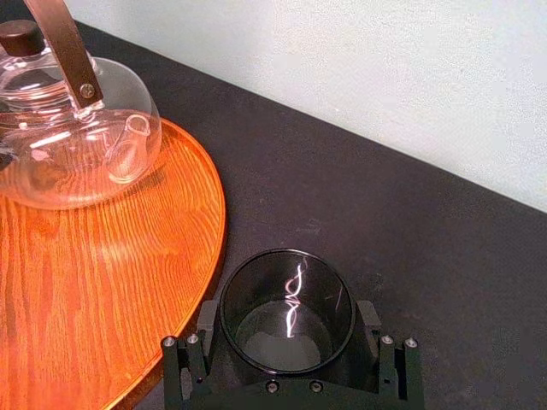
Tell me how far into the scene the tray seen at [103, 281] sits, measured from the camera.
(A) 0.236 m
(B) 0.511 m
A

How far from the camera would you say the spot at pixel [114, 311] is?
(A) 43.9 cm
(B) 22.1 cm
B

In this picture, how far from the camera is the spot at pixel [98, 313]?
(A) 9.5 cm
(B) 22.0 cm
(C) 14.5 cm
B

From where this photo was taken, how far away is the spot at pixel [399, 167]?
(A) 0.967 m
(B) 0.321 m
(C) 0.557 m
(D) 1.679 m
B

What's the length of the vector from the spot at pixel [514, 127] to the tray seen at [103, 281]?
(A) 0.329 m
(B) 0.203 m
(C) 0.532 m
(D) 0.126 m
A

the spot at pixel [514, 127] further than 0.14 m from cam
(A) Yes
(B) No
A

